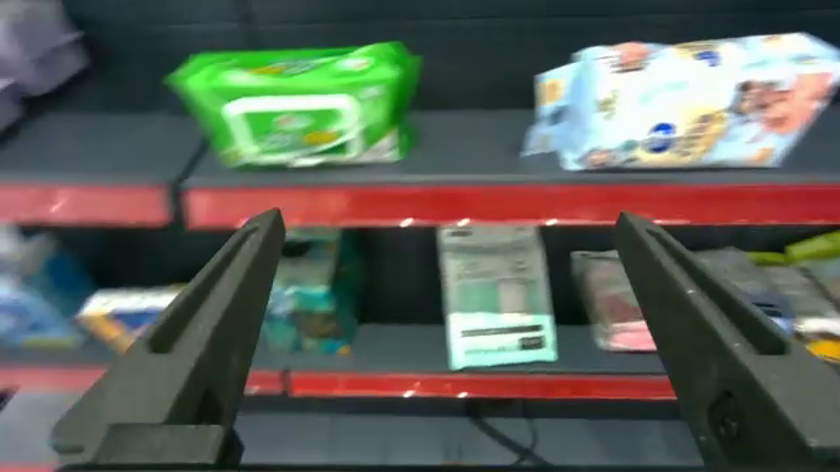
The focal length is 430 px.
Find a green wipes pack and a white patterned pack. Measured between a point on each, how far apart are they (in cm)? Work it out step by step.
Green wipes pack: at (295, 106), depth ~ 38.3 cm
White patterned pack: at (683, 97), depth ~ 36.8 cm
Gap across the image ~ 33.6 cm
Depth gap = 38.3 - 36.8 = 1.5 cm
Total distance = sqrt(gap across the image**2 + depth gap**2) = sqrt(33.6**2 + 1.5**2) = 33.6 cm
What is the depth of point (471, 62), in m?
0.599
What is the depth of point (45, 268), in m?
0.652
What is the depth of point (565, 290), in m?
0.824
